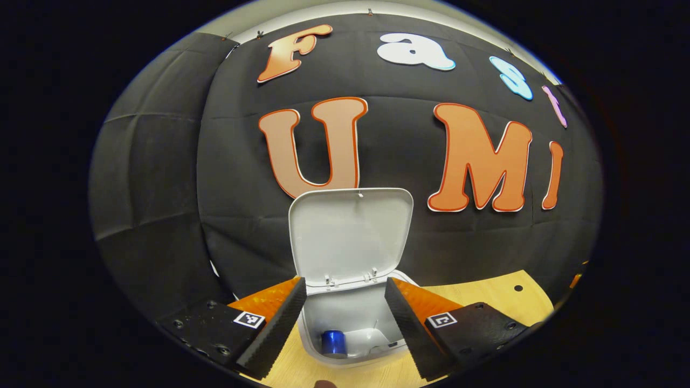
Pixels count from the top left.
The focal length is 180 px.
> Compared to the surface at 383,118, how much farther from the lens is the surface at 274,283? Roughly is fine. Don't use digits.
twenty-eight centimetres
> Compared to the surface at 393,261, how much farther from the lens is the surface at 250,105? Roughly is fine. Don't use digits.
thirteen centimetres
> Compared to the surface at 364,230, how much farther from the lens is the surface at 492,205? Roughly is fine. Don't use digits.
nine centimetres
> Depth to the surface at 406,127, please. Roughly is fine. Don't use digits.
thirty-nine centimetres
